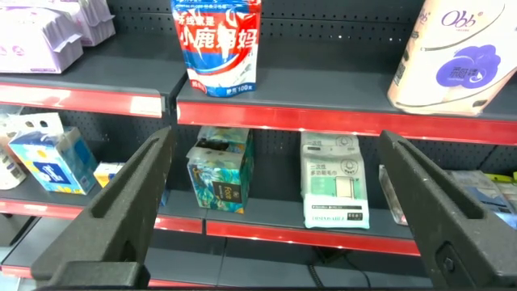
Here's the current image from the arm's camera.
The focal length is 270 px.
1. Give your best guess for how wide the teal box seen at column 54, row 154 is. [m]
0.197 m.
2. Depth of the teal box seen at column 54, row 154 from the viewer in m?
0.657 m.
